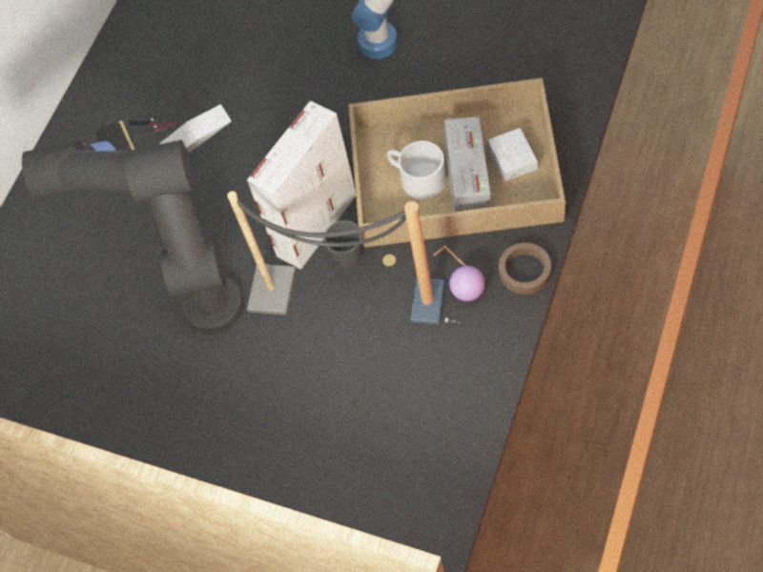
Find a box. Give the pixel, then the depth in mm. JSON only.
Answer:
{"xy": [466, 164], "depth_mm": 2307}

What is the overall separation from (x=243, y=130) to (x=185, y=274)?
1.635 feet

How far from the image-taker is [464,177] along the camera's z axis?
7.519 feet

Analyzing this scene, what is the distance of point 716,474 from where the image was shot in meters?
2.761

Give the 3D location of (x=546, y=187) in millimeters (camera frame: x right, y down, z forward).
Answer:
(333, -198, 2349)

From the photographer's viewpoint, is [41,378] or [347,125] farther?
[347,125]

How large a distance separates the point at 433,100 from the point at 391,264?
1.203 feet

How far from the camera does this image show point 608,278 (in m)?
3.035

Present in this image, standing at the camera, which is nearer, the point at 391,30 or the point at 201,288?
the point at 201,288

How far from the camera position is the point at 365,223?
92.83 inches

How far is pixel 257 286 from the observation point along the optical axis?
2.304 m

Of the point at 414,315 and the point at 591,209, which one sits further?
the point at 591,209

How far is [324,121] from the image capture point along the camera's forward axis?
214.3 cm

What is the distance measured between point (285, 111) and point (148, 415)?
28.76 inches

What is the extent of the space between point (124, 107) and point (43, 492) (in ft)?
2.902

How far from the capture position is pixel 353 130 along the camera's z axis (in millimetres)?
2381

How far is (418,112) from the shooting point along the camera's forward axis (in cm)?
244.5

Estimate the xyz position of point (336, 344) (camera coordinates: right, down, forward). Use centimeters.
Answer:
(-8.7, 11.2, 224.1)
